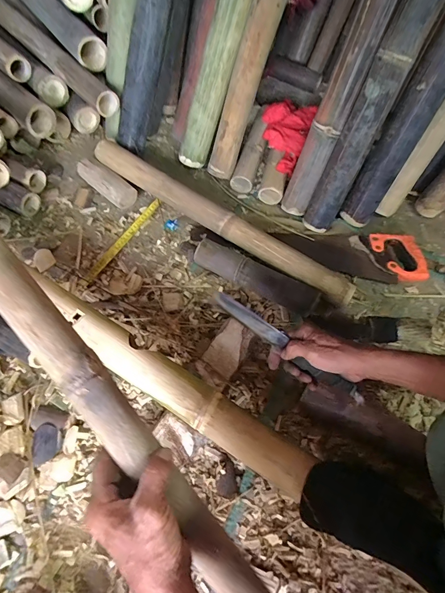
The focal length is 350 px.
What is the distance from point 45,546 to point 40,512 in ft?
0.149

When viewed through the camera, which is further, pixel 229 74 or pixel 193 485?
pixel 229 74

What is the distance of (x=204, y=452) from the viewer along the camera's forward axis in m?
0.581

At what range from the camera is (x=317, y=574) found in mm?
502

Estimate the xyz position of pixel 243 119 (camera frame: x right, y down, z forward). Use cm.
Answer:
(4.6, -39.1, 76.5)

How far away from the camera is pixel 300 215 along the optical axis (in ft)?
2.585

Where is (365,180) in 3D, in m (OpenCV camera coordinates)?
(0.303, -0.245, 0.732)

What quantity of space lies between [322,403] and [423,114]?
1.831 feet

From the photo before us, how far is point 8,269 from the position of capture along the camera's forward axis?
342mm

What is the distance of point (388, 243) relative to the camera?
2.500ft

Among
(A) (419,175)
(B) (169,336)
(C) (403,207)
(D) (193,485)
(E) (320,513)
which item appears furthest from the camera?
(C) (403,207)

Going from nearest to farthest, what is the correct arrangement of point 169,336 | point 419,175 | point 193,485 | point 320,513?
point 320,513
point 193,485
point 169,336
point 419,175

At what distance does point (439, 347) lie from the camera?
0.665 m

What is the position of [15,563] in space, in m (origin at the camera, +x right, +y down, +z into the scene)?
(-0.301, 0.389, 0.503)

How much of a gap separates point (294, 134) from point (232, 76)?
7.68 inches

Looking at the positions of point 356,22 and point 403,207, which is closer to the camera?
point 356,22

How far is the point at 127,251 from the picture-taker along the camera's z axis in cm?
76.7

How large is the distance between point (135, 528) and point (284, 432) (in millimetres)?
346

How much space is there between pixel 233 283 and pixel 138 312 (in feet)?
0.666

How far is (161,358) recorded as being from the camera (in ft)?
1.802

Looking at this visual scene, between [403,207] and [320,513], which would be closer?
[320,513]

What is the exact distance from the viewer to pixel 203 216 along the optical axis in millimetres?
737

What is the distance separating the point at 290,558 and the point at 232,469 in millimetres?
144
